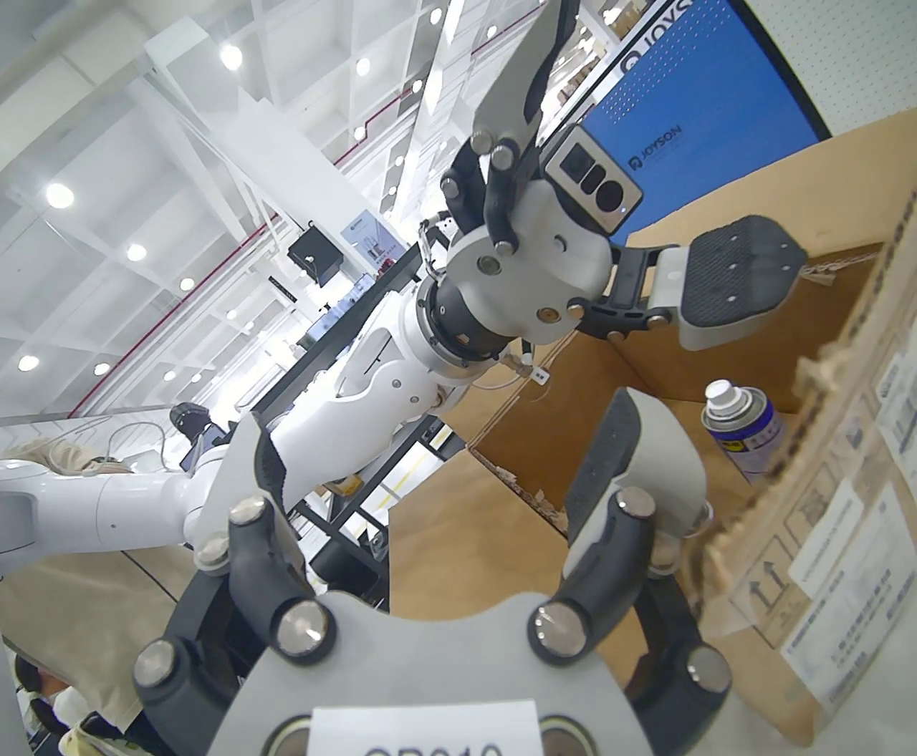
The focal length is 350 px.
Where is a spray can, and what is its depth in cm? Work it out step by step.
Location: (741, 429)
Edge pixels: (718, 445), (771, 402)
Span in pixels = √((771 − 718)² + (445 − 402)²) = 68 px
Actual span ≈ 4.6 cm
Distance from the camera = focal length × actual span ÷ span in pixels = 350 × 4.6 ÷ 68 = 23.7 cm
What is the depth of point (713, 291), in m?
0.131
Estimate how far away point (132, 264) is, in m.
3.948
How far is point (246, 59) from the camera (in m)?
3.458
